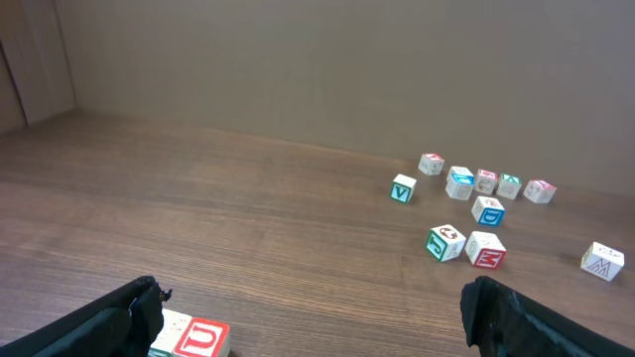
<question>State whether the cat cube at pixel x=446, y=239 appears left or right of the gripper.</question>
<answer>right</answer>
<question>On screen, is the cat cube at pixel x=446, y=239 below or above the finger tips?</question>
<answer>above</answer>
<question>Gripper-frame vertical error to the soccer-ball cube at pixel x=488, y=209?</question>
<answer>down 17cm</answer>
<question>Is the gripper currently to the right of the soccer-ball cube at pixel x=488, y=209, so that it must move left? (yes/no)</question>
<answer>no</answer>
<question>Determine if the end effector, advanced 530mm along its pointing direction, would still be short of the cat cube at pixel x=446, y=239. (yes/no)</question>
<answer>no</answer>
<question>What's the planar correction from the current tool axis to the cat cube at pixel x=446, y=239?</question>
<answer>right 15cm; down 15cm</answer>
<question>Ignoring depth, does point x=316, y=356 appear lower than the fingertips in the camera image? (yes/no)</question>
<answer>yes</answer>
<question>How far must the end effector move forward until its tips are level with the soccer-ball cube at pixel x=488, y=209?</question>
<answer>approx. 32cm</answer>
